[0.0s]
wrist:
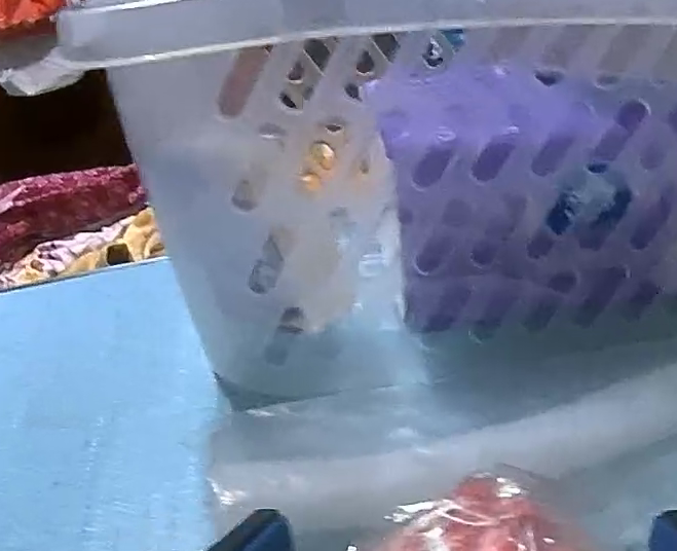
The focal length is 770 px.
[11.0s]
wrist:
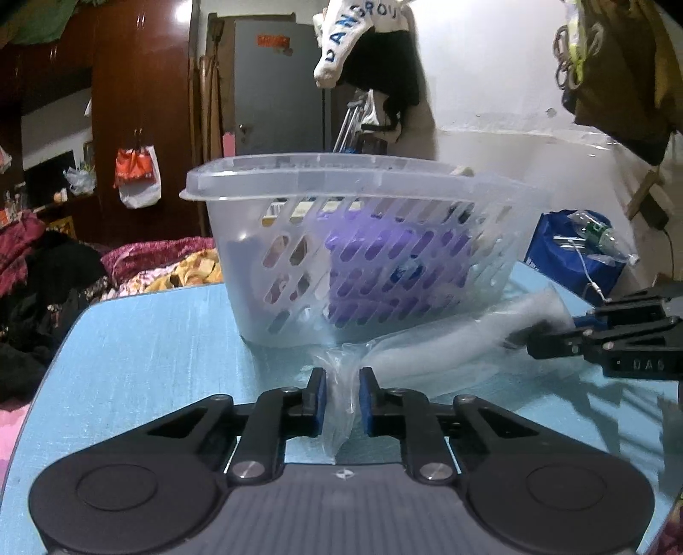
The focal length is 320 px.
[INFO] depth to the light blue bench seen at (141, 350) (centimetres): 22.1
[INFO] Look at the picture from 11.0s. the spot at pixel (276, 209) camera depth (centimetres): 17.9
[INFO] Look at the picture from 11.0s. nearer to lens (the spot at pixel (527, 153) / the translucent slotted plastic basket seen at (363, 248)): translucent slotted plastic basket seen at (363, 248)
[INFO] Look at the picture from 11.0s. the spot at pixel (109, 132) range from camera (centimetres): 152.4
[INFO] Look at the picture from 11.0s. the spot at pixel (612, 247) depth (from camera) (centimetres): 50.8
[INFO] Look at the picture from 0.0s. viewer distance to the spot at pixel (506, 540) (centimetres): 12.8
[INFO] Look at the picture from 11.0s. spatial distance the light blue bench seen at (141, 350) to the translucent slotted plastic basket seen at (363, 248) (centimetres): 19.3
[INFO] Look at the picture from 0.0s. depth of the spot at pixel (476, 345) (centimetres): 23.8
